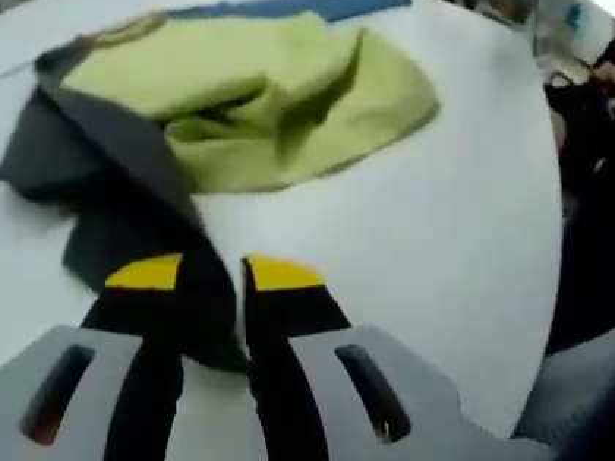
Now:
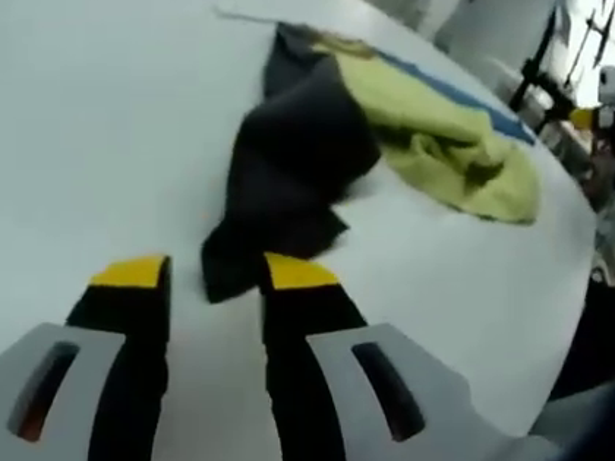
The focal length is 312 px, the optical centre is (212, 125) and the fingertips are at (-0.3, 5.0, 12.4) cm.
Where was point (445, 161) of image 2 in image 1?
[233, 134]
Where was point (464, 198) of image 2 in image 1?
[284, 166]
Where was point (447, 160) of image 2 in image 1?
[235, 131]
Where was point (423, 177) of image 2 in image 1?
[200, 178]
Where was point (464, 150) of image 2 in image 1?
[250, 104]
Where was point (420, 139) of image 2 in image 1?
[173, 130]
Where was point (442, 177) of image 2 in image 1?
[234, 159]
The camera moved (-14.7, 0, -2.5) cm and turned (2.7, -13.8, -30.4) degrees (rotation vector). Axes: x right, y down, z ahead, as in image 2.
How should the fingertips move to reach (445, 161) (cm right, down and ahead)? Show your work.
In image 1: (233, 134)
Lens distortion: too large to triangulate
Depth by eye ≈ 20.6 cm
Right of the camera ≈ 19.6 cm
Down from the camera ≈ 3.1 cm
From the fingertips = (right, down, depth) − fingertips = (19.6, 3.1, 20.6) − (-0.3, 5.0, 12.4) = (19.9, -1.9, 8.2) cm
Between the fingers? no
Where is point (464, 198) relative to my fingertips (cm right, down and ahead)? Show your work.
In image 1: (284, 166)
Lens distortion: too large to triangulate
Depth by eye ≈ 19.1 cm
Right of the camera ≈ 21.1 cm
Down from the camera ≈ 6.1 cm
From the fingertips = (right, down, depth) − fingertips = (21.1, 6.1, 19.1) − (-0.3, 5.0, 12.4) = (21.4, 1.1, 6.7) cm
Between the fingers? no
